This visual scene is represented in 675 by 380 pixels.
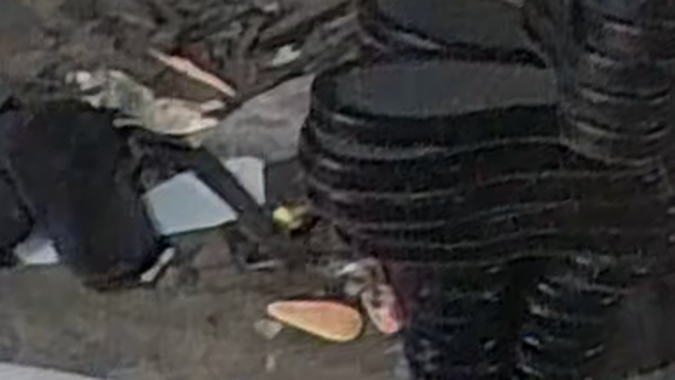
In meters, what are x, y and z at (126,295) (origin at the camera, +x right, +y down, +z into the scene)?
(-0.166, 0.083, 0.989)

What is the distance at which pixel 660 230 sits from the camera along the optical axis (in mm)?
881

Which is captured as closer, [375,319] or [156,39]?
[375,319]

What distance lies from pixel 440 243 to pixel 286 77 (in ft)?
1.478

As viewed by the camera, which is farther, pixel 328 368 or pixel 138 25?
pixel 138 25

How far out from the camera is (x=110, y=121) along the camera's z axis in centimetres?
115.5

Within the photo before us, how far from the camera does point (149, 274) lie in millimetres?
1015

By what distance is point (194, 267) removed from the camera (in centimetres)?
102.7

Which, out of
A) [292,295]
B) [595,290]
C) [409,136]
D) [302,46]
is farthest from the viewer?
[302,46]

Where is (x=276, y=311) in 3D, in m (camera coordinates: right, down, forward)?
(-0.048, 0.094, 0.979)

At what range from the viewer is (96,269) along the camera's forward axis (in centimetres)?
100.6

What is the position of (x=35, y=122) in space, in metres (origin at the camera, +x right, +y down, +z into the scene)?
(-0.276, -0.062, 1.149)

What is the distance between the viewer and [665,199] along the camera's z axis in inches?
34.42

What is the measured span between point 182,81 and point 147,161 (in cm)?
12.4

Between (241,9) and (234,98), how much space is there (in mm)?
163

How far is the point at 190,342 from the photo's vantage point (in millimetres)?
951

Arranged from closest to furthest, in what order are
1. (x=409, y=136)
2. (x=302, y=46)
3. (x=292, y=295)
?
(x=409, y=136), (x=292, y=295), (x=302, y=46)

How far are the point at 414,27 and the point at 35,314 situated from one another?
1.175ft

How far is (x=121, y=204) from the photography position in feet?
3.525

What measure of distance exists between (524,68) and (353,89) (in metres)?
0.118

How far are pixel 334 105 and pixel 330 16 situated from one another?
0.523m

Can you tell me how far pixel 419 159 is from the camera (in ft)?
2.655

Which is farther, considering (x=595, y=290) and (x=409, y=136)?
(x=595, y=290)
